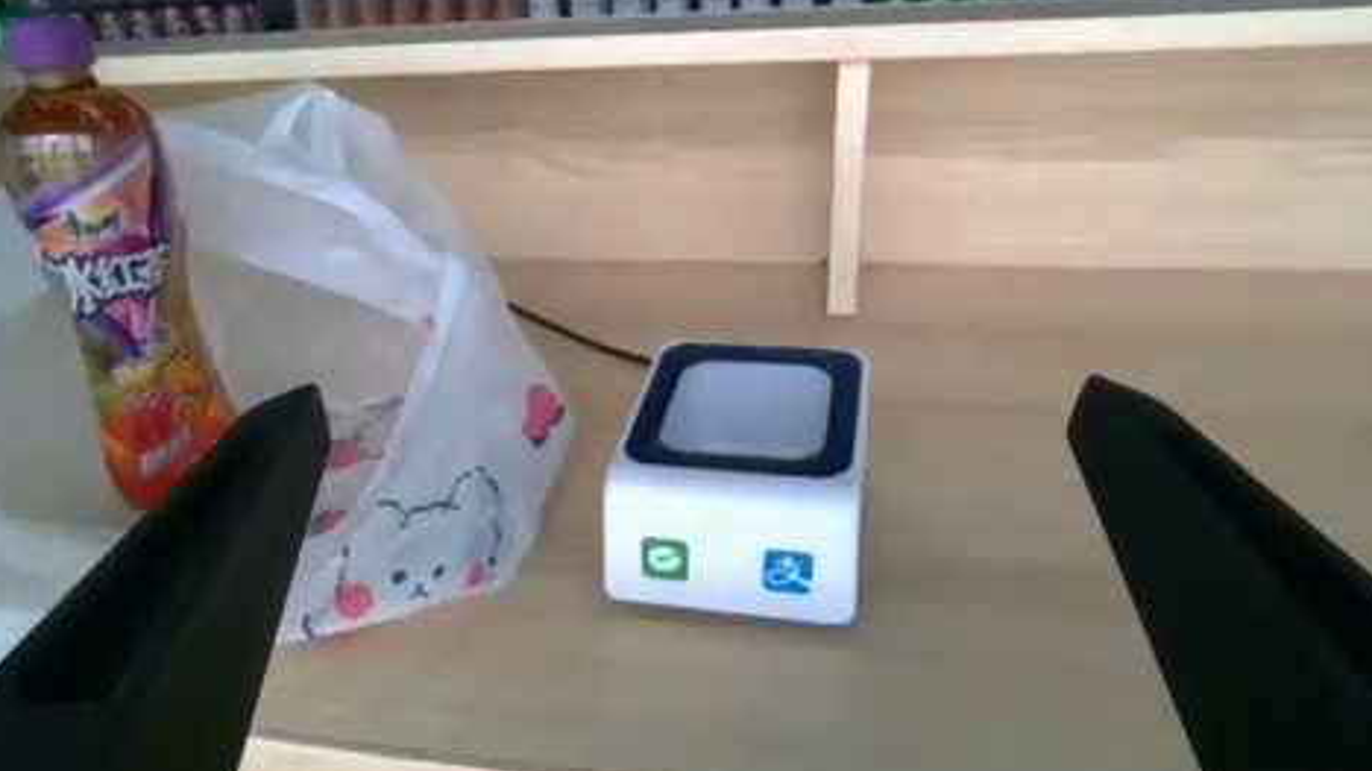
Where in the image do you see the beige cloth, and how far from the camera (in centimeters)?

I can't tell, because I don't see any beige cloth.

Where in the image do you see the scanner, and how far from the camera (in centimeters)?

x=740, y=482, 35 centimeters

